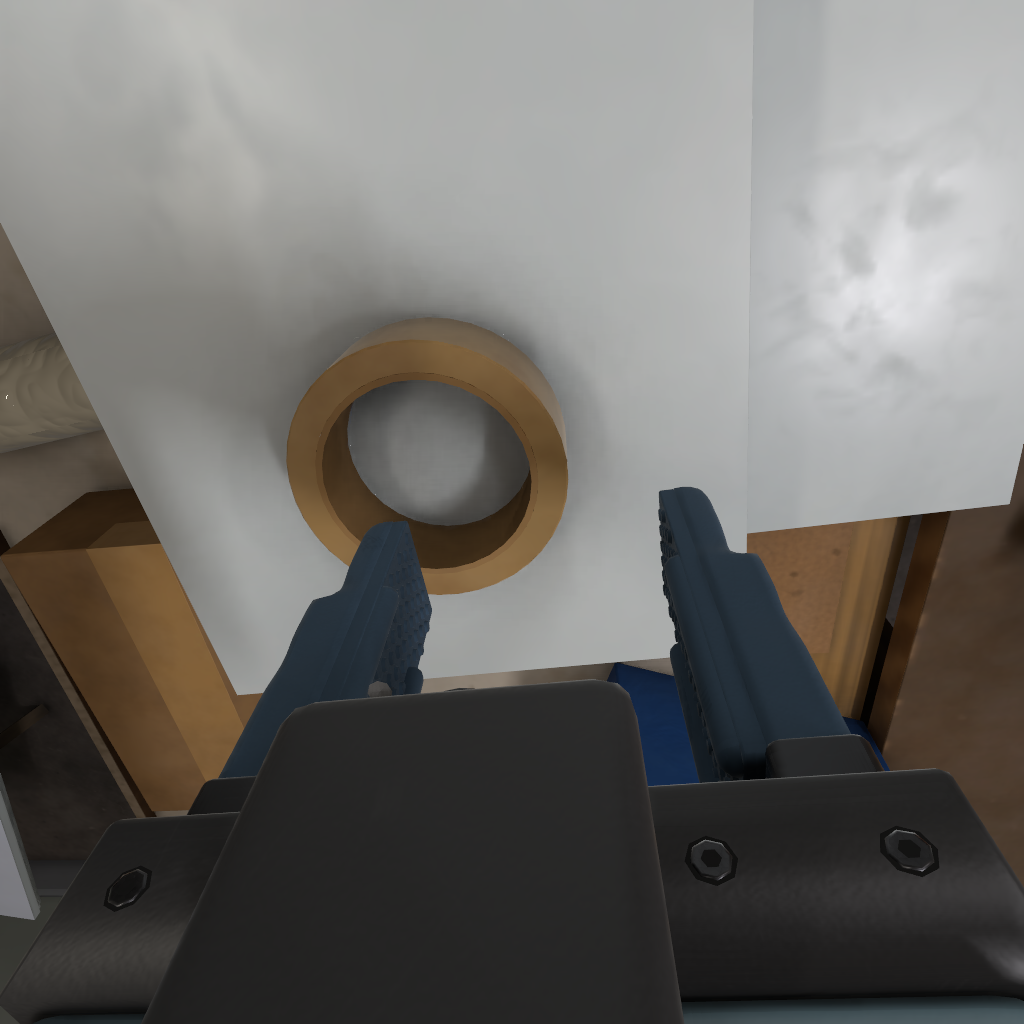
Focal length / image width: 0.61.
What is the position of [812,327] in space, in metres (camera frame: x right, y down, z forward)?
(0.134, -0.082, 0.287)

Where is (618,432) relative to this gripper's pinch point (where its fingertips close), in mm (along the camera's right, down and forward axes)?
(29, -37, 57)

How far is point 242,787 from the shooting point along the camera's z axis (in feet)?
0.291

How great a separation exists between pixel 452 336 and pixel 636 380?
62mm

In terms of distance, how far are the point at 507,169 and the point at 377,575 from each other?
0.120 meters

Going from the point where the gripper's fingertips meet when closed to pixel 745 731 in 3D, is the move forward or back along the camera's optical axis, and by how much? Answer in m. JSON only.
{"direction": "back", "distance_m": 0.072}

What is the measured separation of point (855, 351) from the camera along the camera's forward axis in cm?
29.1

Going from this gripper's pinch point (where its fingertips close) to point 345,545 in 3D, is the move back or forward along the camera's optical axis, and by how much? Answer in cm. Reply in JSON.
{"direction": "forward", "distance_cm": 5.1}

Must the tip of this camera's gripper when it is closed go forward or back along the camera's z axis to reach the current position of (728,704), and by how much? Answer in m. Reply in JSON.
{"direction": "back", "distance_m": 0.067}

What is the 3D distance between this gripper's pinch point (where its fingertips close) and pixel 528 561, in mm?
50

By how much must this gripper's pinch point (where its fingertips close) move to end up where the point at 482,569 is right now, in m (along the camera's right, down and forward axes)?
(-0.016, 0.009, 0.053)

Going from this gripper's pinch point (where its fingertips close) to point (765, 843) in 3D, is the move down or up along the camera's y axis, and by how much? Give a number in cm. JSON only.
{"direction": "down", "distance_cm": 2.2}

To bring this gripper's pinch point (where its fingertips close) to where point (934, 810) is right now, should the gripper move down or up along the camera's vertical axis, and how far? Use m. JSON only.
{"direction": "down", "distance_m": 0.019}

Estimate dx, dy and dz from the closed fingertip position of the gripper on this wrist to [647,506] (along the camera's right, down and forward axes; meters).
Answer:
(0.041, -0.012, 0.070)

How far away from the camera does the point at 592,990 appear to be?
3.4 cm

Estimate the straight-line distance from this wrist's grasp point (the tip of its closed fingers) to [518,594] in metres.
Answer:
0.094

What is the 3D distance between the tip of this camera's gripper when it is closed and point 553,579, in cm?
8.9

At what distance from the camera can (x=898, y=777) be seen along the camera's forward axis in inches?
2.59

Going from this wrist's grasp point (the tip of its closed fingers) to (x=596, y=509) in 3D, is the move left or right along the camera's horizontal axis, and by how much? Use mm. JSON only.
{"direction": "right", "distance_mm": 24}

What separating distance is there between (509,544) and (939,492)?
24.6cm
